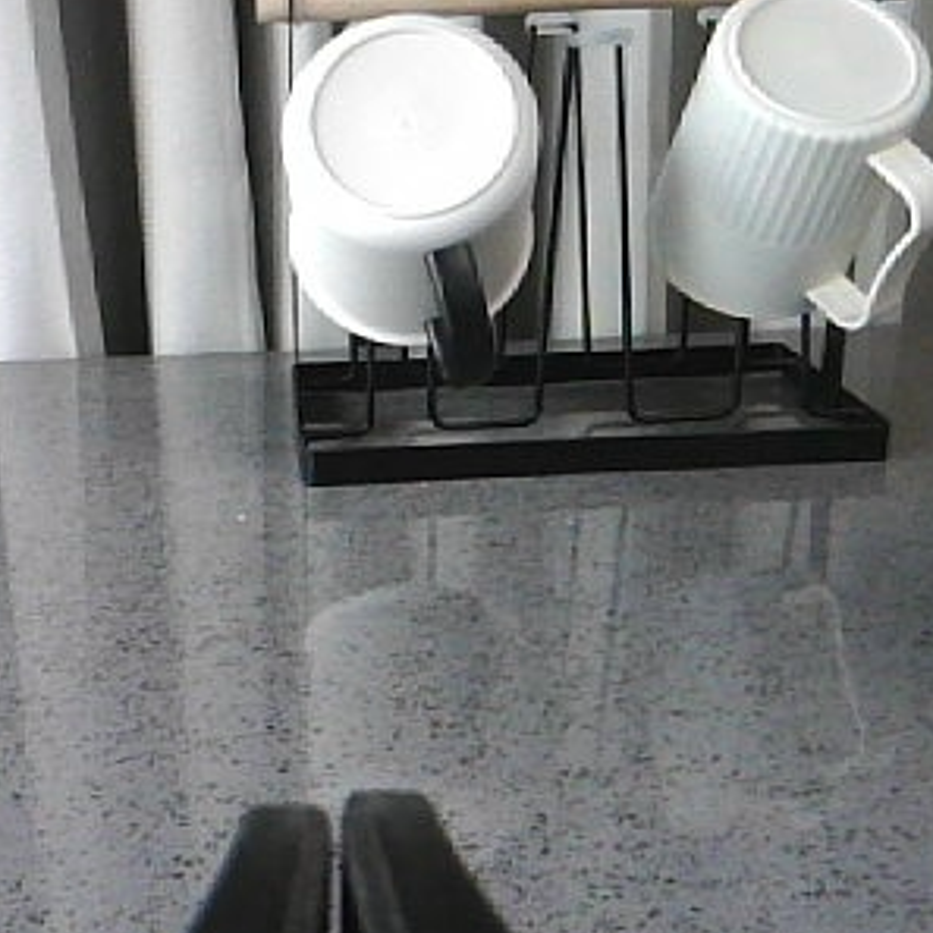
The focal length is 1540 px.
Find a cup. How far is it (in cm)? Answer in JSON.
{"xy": [790, 146], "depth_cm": 53.1}
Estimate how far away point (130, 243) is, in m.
0.80
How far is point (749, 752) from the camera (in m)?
0.39
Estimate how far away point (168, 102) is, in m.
0.75
